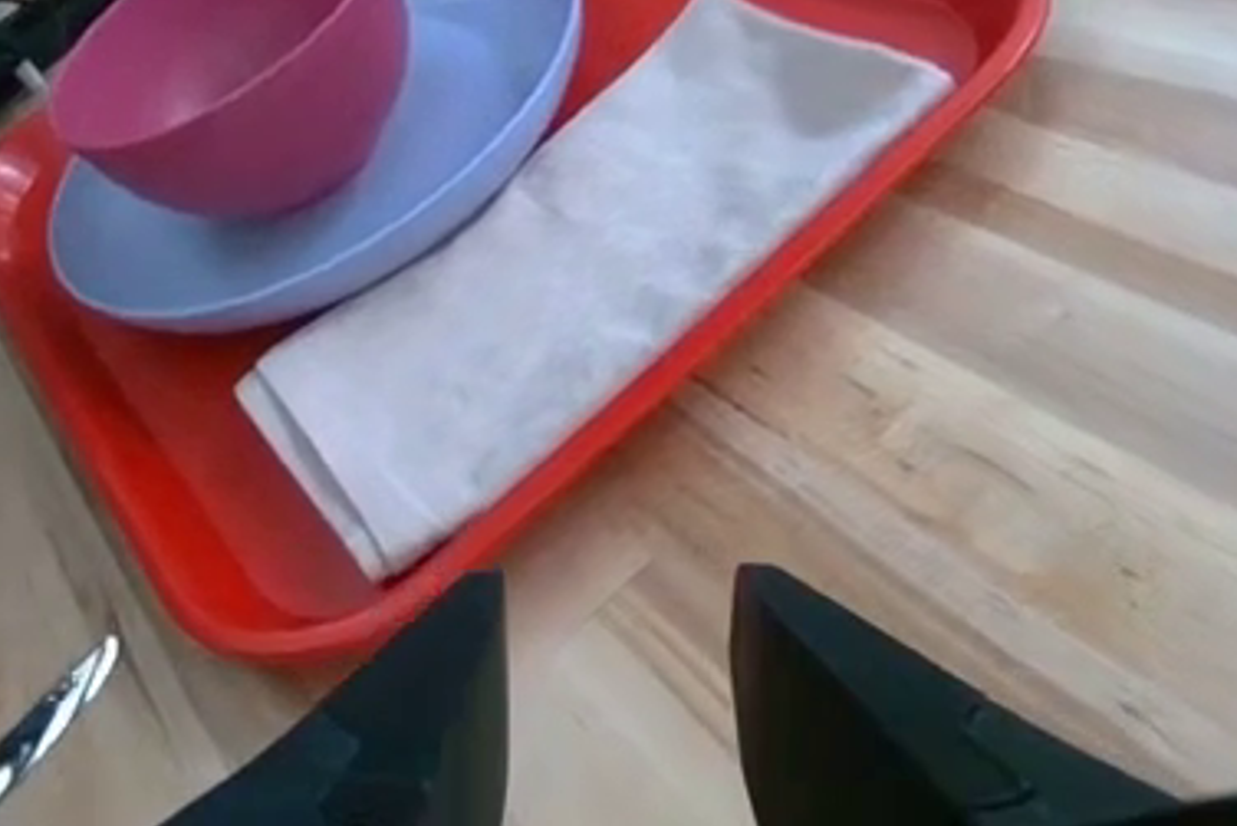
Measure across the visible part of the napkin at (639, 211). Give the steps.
Real size ≈ 22.9 cm
Opposite edges: (306, 489), (845, 41)
Apparent size = sqrt((845 - 306)^2 + (489 - 41)^2) = 701 px
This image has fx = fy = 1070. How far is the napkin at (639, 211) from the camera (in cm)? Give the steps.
Depth = focal length * real size / apparent size = 1070 * 22.9 / 701 = 35.0 cm
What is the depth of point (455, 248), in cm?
37.9
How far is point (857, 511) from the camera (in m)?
0.275
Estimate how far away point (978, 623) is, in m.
0.246
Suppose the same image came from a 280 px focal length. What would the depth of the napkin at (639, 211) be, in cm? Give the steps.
Depth = focal length * real size / apparent size = 280 * 22.9 / 701 = 9.1 cm
